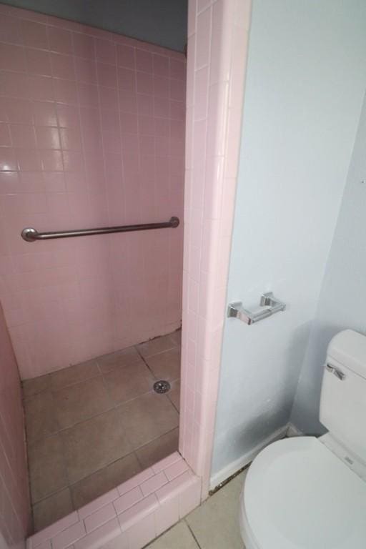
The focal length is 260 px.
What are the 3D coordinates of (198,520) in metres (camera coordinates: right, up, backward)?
(0.06, -0.98, -1.05)

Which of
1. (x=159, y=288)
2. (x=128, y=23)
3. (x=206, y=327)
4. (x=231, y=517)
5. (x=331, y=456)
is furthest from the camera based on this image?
(x=159, y=288)

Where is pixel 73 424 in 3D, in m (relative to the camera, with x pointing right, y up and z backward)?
(-0.57, -0.79, -1.38)

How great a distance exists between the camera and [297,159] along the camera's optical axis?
2.38 feet

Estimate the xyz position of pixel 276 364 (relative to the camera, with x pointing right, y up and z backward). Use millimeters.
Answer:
(381, -370, -1080)

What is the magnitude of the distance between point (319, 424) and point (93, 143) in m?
1.75

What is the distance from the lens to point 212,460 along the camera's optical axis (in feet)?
3.43

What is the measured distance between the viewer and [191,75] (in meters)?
0.59

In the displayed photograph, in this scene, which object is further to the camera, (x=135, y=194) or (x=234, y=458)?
(x=135, y=194)

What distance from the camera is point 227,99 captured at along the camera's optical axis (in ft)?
1.78

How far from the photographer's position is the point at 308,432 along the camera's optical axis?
1253mm

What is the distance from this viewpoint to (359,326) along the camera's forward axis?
3.06 feet

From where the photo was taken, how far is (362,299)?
3.00 feet

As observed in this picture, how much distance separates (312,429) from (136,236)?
1.39 metres

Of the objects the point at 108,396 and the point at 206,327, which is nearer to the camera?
the point at 206,327

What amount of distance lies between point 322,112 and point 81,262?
1.33 meters

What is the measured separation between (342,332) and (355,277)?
20 cm

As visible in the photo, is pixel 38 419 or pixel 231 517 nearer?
pixel 231 517

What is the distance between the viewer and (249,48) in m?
0.54

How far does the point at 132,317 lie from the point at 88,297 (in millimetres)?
365

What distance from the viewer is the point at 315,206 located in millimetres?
854

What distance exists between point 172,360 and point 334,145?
5.03 feet

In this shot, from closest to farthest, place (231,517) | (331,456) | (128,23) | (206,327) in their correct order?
(206,327), (331,456), (231,517), (128,23)
